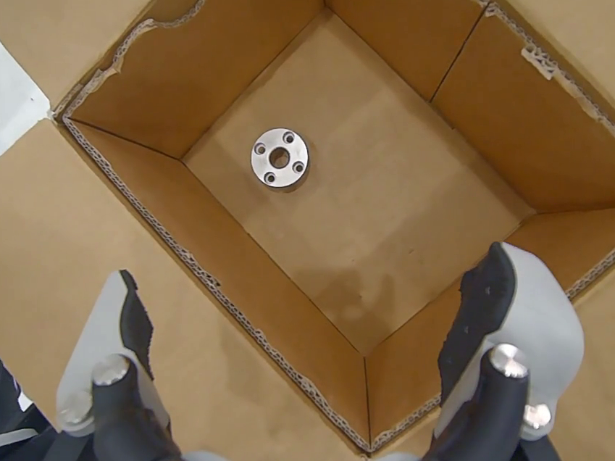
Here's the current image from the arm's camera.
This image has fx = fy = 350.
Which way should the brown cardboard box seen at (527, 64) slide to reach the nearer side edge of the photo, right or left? right
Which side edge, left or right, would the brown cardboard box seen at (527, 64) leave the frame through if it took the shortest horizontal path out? right
